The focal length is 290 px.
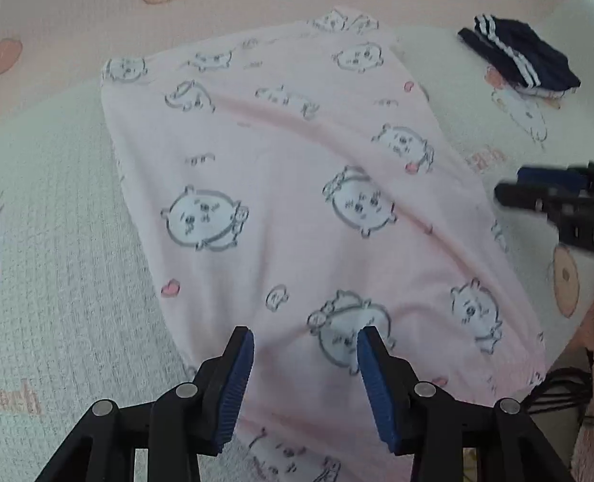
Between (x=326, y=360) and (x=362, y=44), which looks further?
(x=362, y=44)

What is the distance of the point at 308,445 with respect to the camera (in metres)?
0.120

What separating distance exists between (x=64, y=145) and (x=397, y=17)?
38.7cm

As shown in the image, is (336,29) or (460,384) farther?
(336,29)

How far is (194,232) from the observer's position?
154mm

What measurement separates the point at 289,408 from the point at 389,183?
14.2 centimetres

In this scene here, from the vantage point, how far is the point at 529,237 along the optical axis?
0.179 meters

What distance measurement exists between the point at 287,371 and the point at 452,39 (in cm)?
41.8

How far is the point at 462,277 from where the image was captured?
0.159 meters

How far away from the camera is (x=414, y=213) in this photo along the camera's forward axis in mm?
172

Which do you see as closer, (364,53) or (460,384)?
(460,384)

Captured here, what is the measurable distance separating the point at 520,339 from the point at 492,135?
17.8 centimetres

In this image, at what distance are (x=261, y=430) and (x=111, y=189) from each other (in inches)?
6.33

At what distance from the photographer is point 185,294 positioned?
0.142 m

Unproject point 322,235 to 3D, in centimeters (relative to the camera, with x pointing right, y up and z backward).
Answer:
(1.3, 0.3, -15.9)

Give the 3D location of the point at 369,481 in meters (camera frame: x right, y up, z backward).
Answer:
(0.037, -0.124, -0.111)

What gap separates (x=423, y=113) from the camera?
0.207 meters

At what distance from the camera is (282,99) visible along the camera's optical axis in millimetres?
188

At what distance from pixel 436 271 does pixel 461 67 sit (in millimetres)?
259

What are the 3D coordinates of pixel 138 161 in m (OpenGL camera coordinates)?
(-0.097, 0.050, -0.158)

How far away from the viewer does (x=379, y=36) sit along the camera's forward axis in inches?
9.08
